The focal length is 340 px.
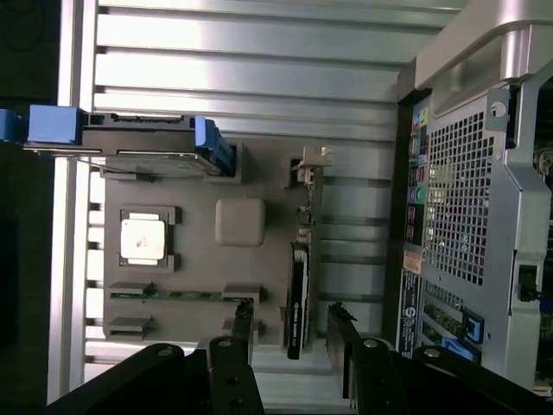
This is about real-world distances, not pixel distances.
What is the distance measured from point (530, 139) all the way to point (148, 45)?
0.339 metres

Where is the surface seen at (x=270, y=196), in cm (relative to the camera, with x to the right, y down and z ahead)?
(-0.6, -1.5, 34.1)

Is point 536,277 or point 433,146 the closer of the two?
point 536,277

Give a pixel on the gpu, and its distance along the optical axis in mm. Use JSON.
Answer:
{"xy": [298, 297], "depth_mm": 269}

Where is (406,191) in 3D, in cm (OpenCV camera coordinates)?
(12.6, -1.9, 32.8)

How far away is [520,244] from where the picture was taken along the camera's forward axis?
0.180 meters

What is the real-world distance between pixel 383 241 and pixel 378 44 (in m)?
0.200

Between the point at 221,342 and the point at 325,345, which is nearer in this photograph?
the point at 221,342

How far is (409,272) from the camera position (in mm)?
331

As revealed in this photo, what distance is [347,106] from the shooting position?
0.344 meters

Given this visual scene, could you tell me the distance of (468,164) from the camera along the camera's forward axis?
0.764 feet

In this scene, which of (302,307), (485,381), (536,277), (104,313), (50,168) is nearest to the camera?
(485,381)

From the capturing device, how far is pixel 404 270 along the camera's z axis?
1.077 ft

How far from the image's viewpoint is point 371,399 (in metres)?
0.075

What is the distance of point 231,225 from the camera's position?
0.201 meters

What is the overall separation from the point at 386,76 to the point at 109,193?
0.991ft

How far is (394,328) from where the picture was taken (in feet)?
1.108

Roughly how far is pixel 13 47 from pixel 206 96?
1.226m
